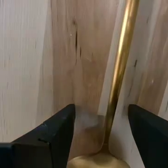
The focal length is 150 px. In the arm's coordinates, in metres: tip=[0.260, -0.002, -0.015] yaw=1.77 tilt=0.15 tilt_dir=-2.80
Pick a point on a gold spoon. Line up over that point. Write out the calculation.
Gold spoon: pixel (119, 74)
Going straight down, the gripper lands at: (103, 111)
Offset right in the image ≈ 0.010 m
Offset up in the image ≈ 0.028 m
Image right, in the arm's axes = (cos(yaw), sin(yaw)) = (cos(1.77), sin(1.77)) = (-0.198, 0.980)
Image up, in the arm's axes = (-sin(yaw), cos(yaw)) = (-0.980, -0.198)
Move = offset right * image right + offset up * image up = 0.010 * (-0.198, 0.980) + 0.028 * (-0.980, -0.198) = (-0.029, 0.004) m
Target = tip + move = (0.260, -0.002) + (-0.029, 0.004) = (0.231, 0.002) m
Distance to move = sqrt((-0.029)^2 + 0.004^2) = 0.029 m
Already lined up (within 0.02 m)? 0.029 >= 0.02, so no
